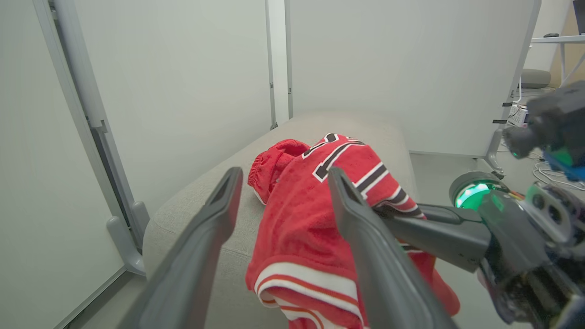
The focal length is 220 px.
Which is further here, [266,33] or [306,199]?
[266,33]

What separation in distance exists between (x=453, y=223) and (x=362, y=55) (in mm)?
1193

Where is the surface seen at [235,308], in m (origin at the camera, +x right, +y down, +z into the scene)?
(-0.095, 0.252, 0.365)

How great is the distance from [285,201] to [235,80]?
3.466ft

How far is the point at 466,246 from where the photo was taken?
0.454ft

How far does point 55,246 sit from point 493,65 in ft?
5.654

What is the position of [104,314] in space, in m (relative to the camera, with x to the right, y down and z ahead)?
(-0.528, 0.440, 0.593)

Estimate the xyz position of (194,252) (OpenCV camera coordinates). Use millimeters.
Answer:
(-27, 26, 61)

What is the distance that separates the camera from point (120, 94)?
601 mm

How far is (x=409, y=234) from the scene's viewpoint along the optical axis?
0.466 ft

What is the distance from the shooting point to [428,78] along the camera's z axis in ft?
3.690

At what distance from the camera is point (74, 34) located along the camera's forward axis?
1.582 feet

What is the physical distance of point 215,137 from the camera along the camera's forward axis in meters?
1.011

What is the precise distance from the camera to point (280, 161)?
0.384 metres

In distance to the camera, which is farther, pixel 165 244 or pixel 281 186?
pixel 165 244

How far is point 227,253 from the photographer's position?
0.365 m

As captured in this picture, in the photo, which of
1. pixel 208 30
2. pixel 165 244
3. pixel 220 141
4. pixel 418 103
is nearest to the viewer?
pixel 165 244

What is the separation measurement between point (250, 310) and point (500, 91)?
1415mm

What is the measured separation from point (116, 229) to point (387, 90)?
1.298 meters

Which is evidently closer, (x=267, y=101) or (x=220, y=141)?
(x=220, y=141)

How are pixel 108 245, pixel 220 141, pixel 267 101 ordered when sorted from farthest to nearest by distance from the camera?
pixel 267 101 → pixel 220 141 → pixel 108 245

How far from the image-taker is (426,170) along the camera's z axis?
1162 mm

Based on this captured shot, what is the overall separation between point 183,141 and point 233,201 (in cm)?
84.7
